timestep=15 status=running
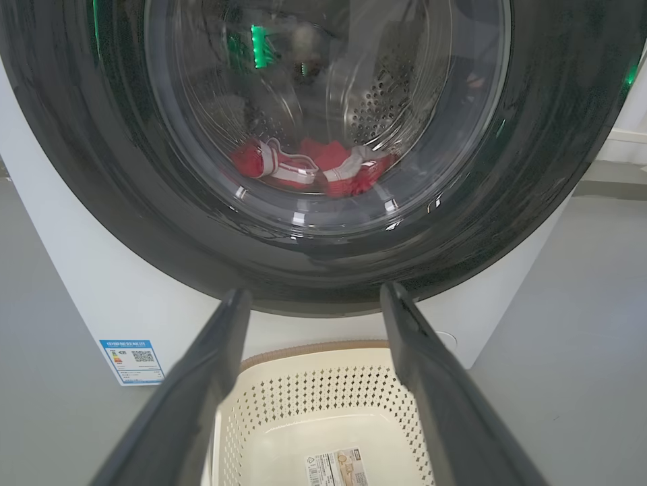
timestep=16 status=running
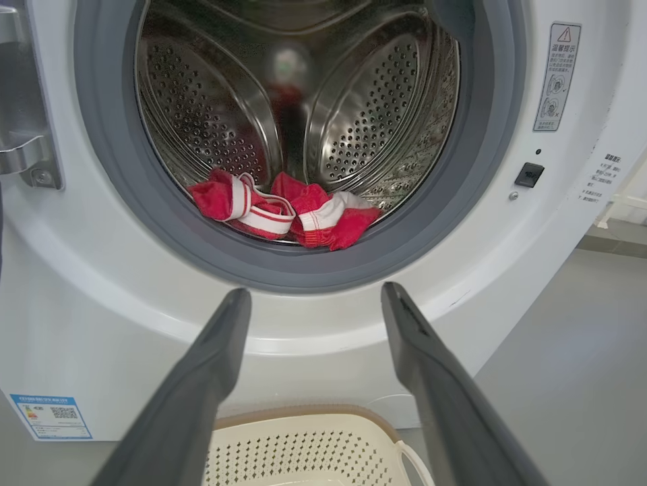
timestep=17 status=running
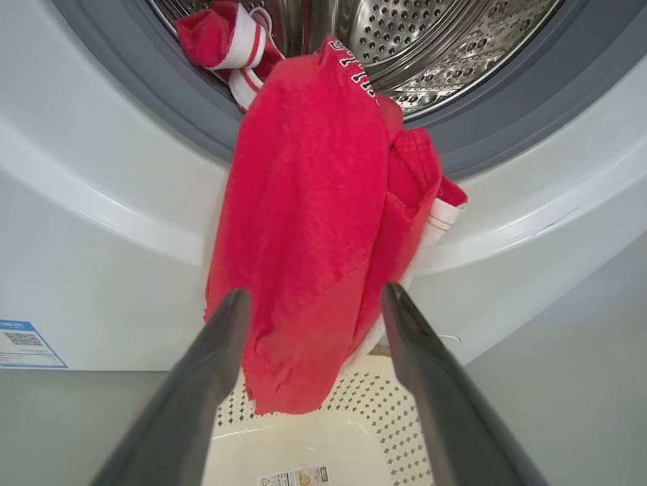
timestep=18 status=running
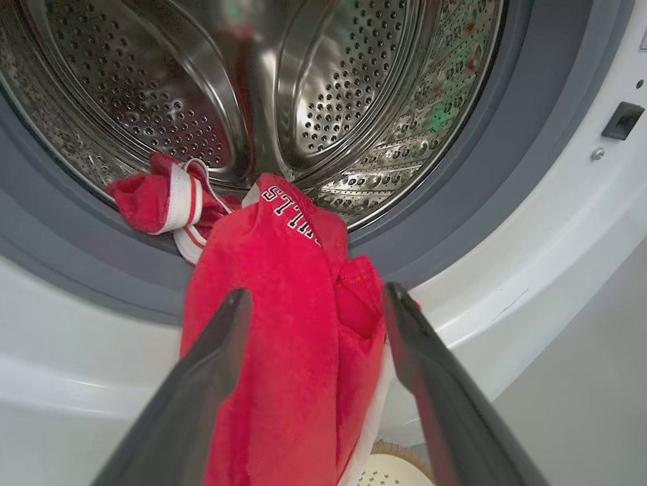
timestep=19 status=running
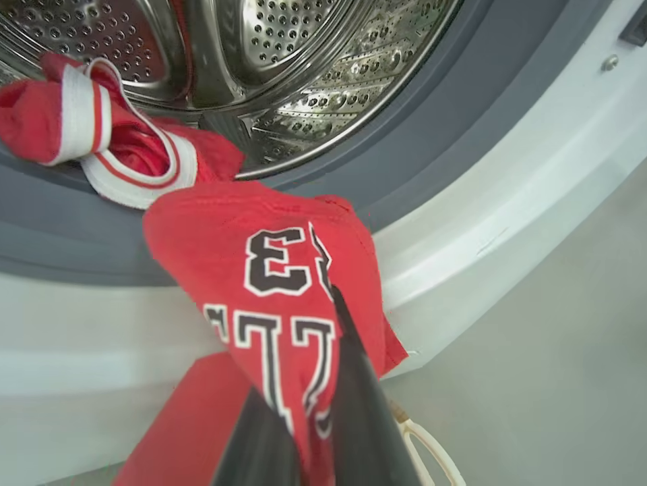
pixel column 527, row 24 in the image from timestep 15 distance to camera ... 9.2 inches.
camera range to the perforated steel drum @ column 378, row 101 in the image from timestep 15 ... 13.9 inches.
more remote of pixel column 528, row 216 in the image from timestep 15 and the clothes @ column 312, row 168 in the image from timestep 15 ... The clothes @ column 312, row 168 in the image from timestep 15.
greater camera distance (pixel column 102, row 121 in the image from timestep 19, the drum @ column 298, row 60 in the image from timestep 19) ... The drum @ column 298, row 60 in the image from timestep 19.
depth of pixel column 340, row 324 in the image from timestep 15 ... 17.8 inches.
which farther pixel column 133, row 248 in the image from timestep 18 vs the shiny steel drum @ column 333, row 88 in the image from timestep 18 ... The shiny steel drum @ column 333, row 88 in the image from timestep 18.
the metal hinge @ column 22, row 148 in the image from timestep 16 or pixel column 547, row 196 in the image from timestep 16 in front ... The metal hinge @ column 22, row 148 in the image from timestep 16.
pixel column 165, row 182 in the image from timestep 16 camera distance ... 11.0 inches.
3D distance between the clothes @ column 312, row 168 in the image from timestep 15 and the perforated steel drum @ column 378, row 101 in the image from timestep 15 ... 4.3 inches.
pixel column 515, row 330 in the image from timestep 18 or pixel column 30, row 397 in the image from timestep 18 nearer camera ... Pixel column 30, row 397 in the image from timestep 18.
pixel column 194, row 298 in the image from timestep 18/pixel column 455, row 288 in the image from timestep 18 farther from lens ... Pixel column 455, row 288 in the image from timestep 18.
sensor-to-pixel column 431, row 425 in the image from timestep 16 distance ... 2.7 inches.
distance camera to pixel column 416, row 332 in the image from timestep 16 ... 3.3 inches.
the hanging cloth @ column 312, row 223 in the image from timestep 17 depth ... 7.1 inches.
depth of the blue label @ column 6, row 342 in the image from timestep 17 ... 11.3 inches.
